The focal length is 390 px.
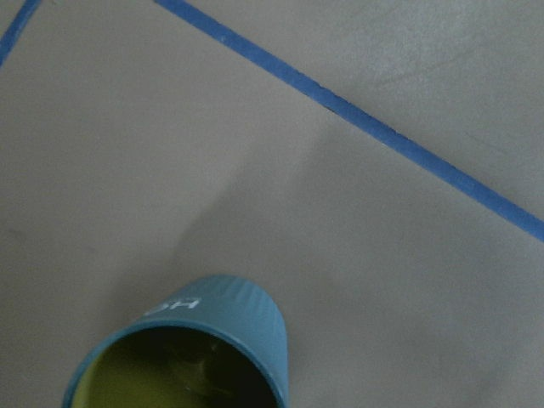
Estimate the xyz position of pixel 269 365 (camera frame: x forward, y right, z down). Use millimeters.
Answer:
(146, -2, 61)

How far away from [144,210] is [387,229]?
0.145 m

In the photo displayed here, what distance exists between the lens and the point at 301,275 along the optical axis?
23.4cm

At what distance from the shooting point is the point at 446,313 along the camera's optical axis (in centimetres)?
23.1

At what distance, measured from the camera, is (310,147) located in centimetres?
23.2

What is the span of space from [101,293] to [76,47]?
0.149 m

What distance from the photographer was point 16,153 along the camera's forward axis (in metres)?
0.238

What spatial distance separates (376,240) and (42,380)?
0.220 m

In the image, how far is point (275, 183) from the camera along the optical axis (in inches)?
9.18

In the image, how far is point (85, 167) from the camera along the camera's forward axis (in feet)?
0.777

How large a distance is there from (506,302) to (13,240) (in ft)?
0.975

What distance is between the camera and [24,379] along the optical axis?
0.790 ft

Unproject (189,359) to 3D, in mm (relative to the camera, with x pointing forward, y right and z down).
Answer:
(228, -49, 91)

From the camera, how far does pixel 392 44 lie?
22.9 cm

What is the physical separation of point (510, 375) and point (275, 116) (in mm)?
206

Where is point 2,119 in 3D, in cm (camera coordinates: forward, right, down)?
(23.8, -16.4, -5.1)

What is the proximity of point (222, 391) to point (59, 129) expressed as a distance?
0.602ft

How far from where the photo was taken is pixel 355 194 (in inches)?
9.11
